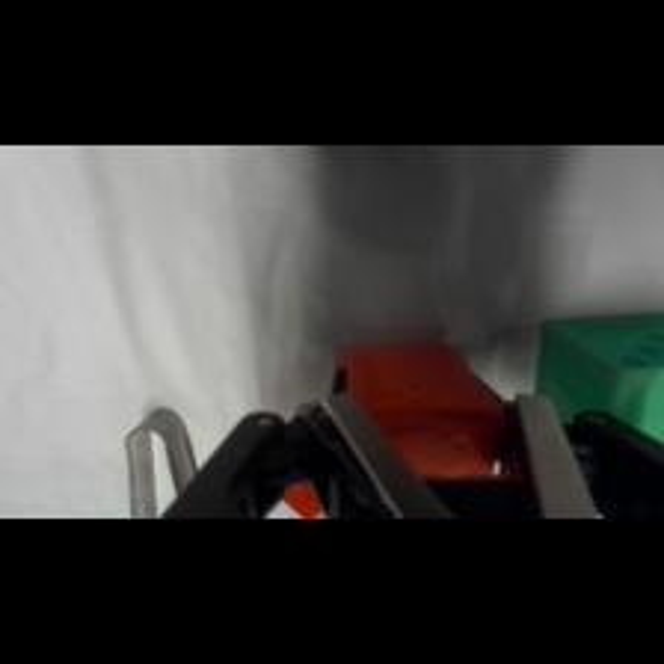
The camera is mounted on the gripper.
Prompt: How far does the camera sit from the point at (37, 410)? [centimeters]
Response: Roughly 20.0 cm

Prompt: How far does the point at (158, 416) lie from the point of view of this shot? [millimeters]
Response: Roughly 192 mm

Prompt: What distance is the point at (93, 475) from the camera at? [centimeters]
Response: Roughly 21.4 cm

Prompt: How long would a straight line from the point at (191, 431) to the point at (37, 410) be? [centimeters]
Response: Roughly 8.7 cm

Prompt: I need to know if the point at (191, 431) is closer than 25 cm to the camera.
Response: Yes

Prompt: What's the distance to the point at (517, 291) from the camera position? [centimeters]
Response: Roughly 16.1 cm

